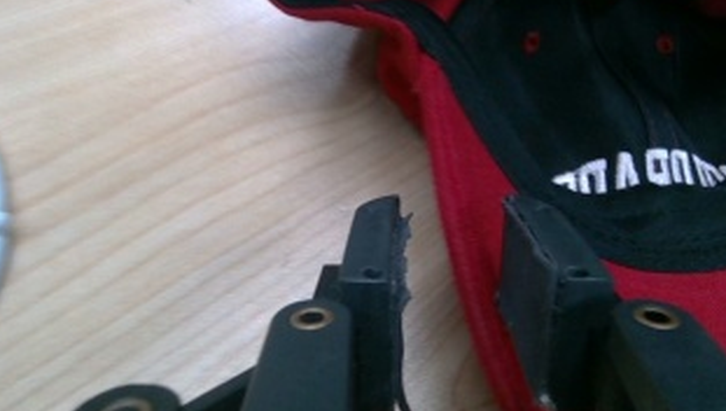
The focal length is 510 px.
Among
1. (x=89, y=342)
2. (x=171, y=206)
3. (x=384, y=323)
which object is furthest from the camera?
(x=171, y=206)

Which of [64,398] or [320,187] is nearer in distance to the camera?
[64,398]

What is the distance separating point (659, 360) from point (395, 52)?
124mm

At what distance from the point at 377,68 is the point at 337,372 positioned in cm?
13.9

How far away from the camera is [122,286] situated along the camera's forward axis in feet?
0.448

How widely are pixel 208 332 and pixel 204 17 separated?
119mm

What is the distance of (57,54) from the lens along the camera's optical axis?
176 mm

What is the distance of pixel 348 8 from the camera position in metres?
0.125

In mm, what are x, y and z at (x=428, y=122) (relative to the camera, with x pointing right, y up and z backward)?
(14, 18, -109)

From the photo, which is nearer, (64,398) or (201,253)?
(64,398)

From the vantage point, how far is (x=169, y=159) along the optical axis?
0.517ft

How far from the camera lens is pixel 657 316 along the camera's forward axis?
6.7 cm

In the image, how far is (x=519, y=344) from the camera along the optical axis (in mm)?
88

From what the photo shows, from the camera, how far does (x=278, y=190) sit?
154mm

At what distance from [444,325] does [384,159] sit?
0.056 m

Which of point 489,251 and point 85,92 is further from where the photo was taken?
point 85,92

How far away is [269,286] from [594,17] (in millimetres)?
152

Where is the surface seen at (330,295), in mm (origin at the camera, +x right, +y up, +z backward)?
(-5, -15, -85)

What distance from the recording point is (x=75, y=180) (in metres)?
0.152

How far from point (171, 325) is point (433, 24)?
0.325ft

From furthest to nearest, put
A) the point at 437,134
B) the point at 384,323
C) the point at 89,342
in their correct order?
the point at 89,342, the point at 437,134, the point at 384,323

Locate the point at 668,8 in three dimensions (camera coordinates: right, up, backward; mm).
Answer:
(118, 76, -187)

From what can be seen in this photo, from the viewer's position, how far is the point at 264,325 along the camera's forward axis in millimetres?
133
